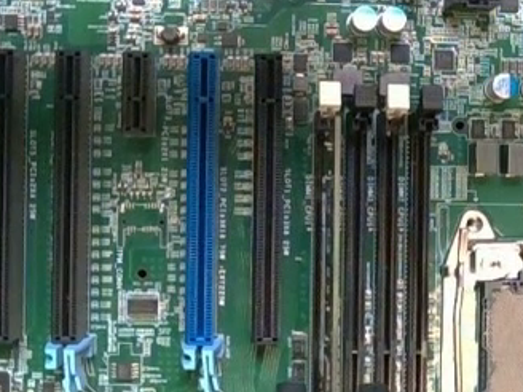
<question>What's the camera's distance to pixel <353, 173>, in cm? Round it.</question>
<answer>20 cm from the camera.</answer>
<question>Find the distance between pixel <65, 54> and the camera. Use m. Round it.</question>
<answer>Roughly 0.19 m.</answer>
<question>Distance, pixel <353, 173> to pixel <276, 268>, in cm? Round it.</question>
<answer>Around 4 cm.</answer>
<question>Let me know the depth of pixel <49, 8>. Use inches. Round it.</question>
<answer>8 in from the camera.</answer>
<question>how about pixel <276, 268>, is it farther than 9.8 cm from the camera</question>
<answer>yes</answer>
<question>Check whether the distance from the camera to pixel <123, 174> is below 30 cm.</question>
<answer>yes</answer>
